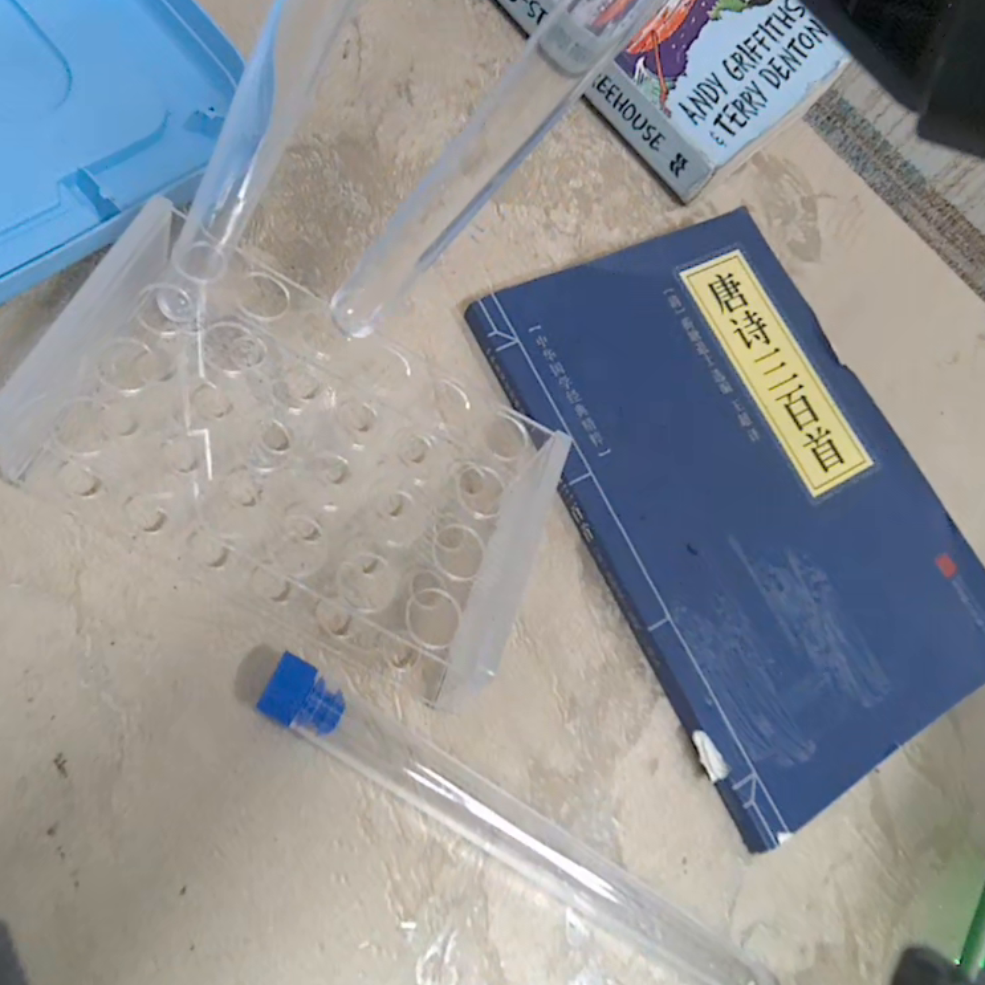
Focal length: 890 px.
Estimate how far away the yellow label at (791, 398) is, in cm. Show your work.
Real size ≈ 9.2 cm
Opposite edges: (705, 261), (844, 481)
Size in pixels = √((844 − 705)² + (481 − 261)²) = 260 px
Distance from the camera = focal length × real size ÷ size in pixels = 890 × 9.2 ÷ 260 = 31.5 cm
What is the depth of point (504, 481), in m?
0.28
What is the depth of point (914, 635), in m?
0.30
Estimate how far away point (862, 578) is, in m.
0.30
